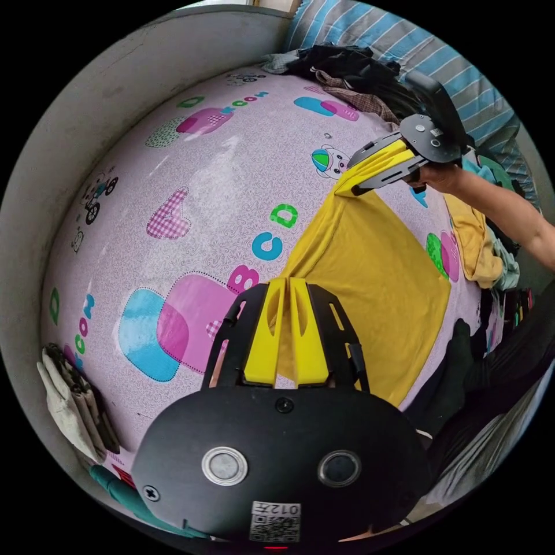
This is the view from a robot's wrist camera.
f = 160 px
(1) How far is the spot at x=180, y=352 from me, looking through this camera (millimetres)? Number only.
Solution: 241
(2) How far is the spot at x=366, y=248 from me, looking through this camera (millimetres)? Number only.
Solution: 298
(3) How far is the spot at x=138, y=327 from me, looking through this camera (millimetres)? Number only.
Solution: 233
(4) How far is the spot at x=198, y=306 from me, looking through this camera (millimetres)? Number only.
Solution: 255
(5) How far is the spot at x=203, y=189 from me, looking through this camera (millimetres)? Number only.
Solution: 278
(6) How far is the spot at x=384, y=236 from me, looking through this camera (millimetres)? Number only.
Solution: 308
